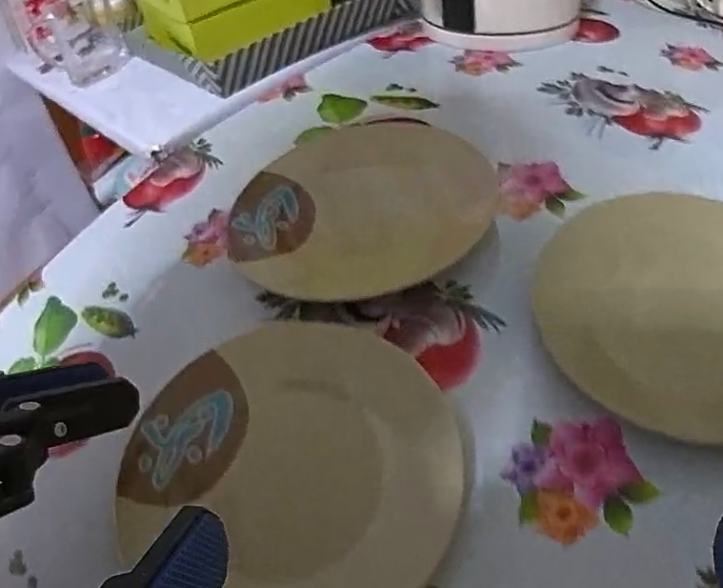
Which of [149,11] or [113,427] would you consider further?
[149,11]

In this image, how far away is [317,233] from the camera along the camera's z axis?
318 mm

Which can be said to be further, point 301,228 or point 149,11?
point 149,11

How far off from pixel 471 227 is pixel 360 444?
0.402 ft

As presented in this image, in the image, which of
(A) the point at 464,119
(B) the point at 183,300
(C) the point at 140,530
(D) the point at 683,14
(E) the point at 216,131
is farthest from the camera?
(D) the point at 683,14

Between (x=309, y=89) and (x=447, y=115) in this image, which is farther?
(x=309, y=89)

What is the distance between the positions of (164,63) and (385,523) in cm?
53.6

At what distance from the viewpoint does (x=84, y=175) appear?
1.032m

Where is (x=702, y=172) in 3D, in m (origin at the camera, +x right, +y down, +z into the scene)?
(0.204, -0.079, 0.310)

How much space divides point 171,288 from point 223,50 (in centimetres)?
28.1

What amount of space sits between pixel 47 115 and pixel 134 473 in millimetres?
997

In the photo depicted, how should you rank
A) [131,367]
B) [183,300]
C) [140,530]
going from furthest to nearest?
[183,300] → [131,367] → [140,530]

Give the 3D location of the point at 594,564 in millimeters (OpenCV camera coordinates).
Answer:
(81, 97, 181)

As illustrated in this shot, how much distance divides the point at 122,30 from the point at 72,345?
52.4 cm

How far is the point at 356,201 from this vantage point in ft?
1.088

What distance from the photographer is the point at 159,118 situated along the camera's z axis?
0.493 metres

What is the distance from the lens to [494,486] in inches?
8.30

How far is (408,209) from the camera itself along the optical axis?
12.54 inches

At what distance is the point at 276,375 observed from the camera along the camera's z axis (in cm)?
26.0

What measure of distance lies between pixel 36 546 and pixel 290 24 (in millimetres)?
479

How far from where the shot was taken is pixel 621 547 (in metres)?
0.182

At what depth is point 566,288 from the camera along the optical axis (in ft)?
0.828

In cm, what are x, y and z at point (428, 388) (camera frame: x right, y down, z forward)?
(2.6, 3.8, 23.2)
